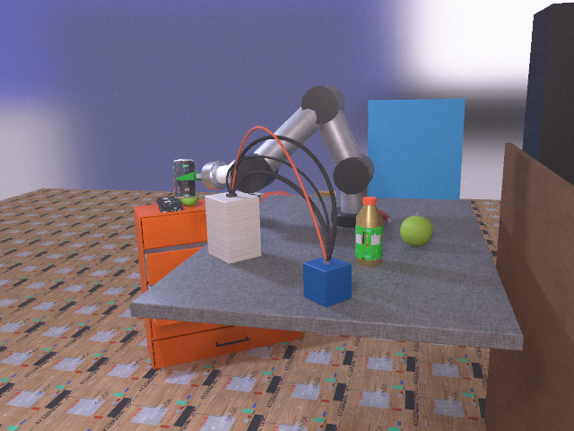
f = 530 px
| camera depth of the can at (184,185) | 1.7 meters |
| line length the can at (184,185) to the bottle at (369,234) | 0.7 meters |
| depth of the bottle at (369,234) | 1.2 meters |
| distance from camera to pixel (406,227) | 1.3 meters |
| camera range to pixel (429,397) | 2.1 meters |
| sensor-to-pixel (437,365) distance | 2.4 meters |
